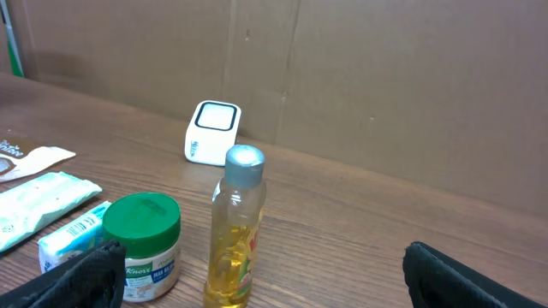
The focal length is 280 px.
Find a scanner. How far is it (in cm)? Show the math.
Position in the image: (213, 131)
Edges: (187, 127), (236, 138)
Span in pixels = √((236 − 187)² + (138 − 127)²) = 50 px
Real span ≈ 9.1 cm
Distance = focal length × real span / span in pixels = 280 × 9.1 / 50 = 51.0 cm
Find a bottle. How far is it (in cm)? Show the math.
Position in the image: (238, 227)
Edges: (212, 224), (257, 231)
Span in pixels = √((257 − 212)² + (231 − 224)²) = 46 px
Real span ≈ 3.9 cm
Distance = focal length × real span / span in pixels = 280 × 3.9 / 46 = 23.7 cm
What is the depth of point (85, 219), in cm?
27.4
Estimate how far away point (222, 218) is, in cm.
22.4
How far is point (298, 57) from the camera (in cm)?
57.7
